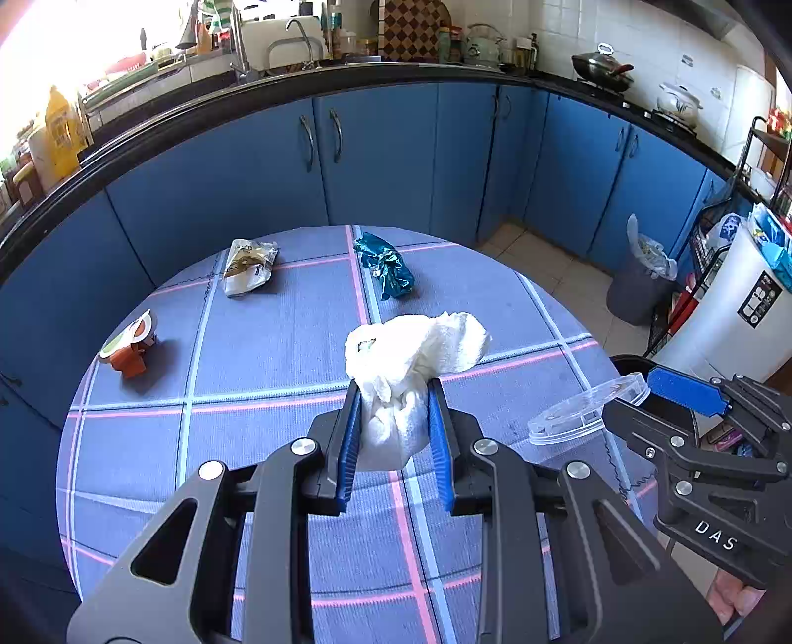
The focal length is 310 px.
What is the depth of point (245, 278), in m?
0.29
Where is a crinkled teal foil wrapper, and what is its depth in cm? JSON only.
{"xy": [380, 258], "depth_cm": 28.3}
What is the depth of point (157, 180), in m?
0.30
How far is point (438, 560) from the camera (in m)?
0.14
